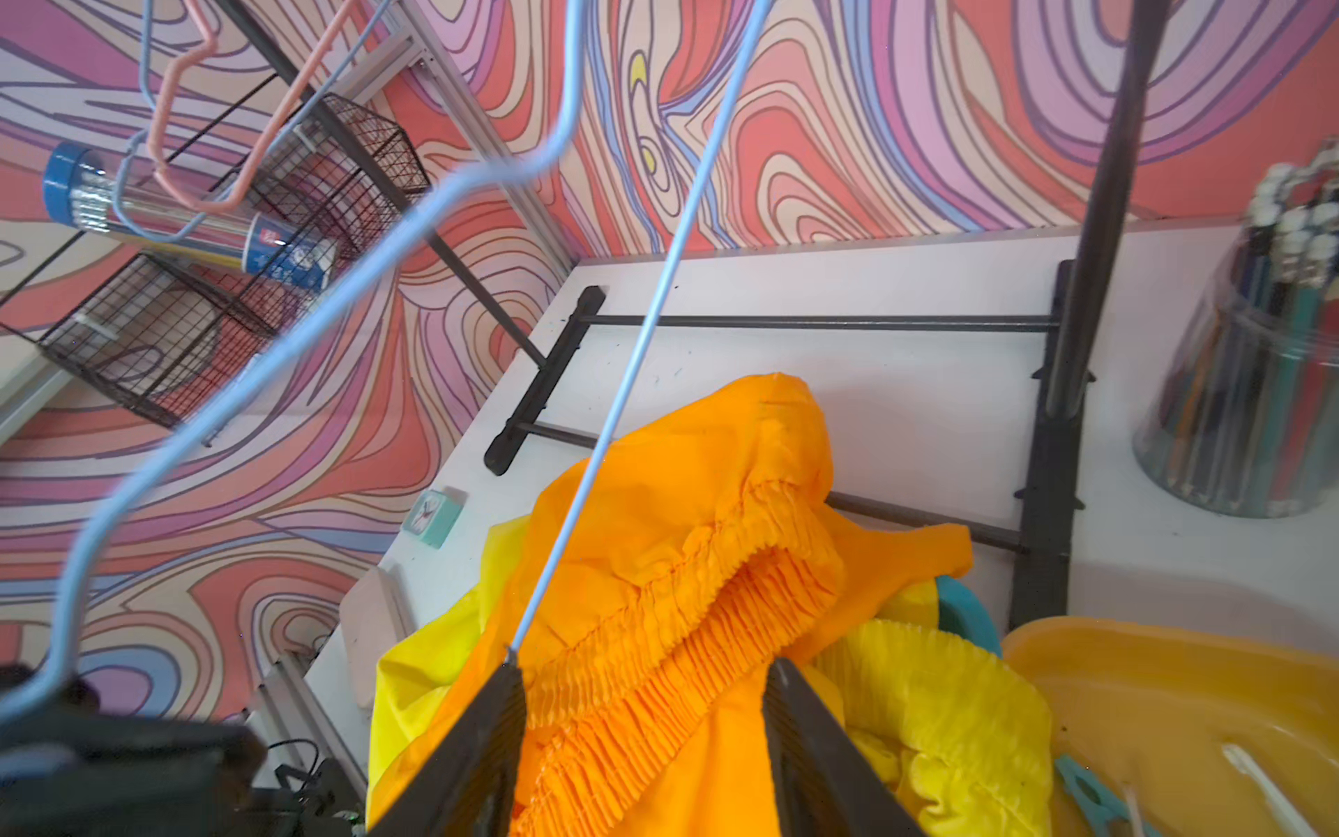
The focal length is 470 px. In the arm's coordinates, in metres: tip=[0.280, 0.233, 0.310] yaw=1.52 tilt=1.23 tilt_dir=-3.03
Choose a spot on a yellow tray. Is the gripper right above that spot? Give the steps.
Yellow tray: at (1151, 692)
Where the gripper would land: (848, 808)
Gap right in the picture: about 0.174 m
Gap up in the picture: about 0.043 m
Picture right, in the arm's axes = (cos(yaw), sin(yaw)) = (cos(1.52), sin(1.52)) = (0.051, 0.999)
Picture up, in the arm's axes = (-sin(yaw), cos(yaw)) = (-0.999, 0.051)
Move = gap right * picture right + gap up * picture up = 0.174 * (0.051, 0.999) + 0.043 * (-0.999, 0.051) = (-0.034, 0.176) m
Target = tip + move = (0.280, 0.233) + (-0.034, 0.176) = (0.246, 0.409) m
Length of the move = sqrt((-0.034)^2 + 0.176^2) = 0.179 m
Lined up (within 0.02 m)? 0.179 >= 0.02, so no
